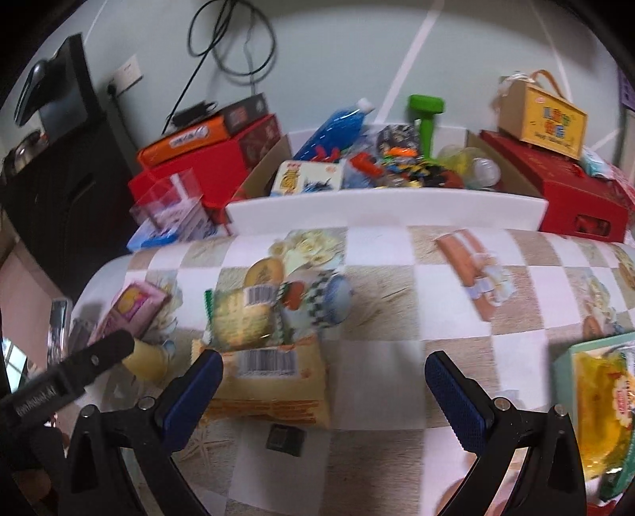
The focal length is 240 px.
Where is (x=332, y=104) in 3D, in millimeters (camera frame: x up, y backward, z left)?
(367, -414, -24)

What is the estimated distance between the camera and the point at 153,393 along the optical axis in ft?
0.536

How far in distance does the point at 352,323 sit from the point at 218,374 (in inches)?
4.33

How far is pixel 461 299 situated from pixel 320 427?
0.474 ft

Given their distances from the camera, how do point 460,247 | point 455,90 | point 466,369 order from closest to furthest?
point 466,369, point 460,247, point 455,90

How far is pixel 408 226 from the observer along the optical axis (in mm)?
236

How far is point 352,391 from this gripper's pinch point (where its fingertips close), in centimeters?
4.9

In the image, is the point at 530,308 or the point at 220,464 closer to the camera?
the point at 220,464

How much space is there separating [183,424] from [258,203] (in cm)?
24.4

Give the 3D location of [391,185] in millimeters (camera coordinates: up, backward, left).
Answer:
(138, -327, -102)

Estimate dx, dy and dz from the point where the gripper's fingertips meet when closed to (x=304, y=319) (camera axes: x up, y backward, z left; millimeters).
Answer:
(5, -62, 14)

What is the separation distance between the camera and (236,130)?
33.9cm

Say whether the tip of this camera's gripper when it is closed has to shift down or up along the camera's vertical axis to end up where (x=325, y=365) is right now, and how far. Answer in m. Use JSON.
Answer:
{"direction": "down", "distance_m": 0.024}

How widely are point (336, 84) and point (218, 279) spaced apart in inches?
17.54

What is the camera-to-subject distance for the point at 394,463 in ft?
0.373

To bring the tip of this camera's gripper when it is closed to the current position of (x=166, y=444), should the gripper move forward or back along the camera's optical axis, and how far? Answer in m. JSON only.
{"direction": "back", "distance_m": 0.078}

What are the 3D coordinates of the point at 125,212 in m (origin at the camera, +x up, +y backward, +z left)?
(0.148, -0.395, 0.430)

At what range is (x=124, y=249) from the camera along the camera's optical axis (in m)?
0.395

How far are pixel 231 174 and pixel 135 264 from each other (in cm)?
20.7

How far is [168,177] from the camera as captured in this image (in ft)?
1.181

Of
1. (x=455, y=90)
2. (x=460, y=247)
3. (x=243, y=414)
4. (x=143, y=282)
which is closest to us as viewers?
(x=243, y=414)

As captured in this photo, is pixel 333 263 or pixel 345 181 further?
pixel 345 181

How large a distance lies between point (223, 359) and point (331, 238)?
146mm

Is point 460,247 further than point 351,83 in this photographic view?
No

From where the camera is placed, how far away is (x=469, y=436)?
0.192 ft

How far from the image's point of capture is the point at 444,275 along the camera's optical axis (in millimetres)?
189

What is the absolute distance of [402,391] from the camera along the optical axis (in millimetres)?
144
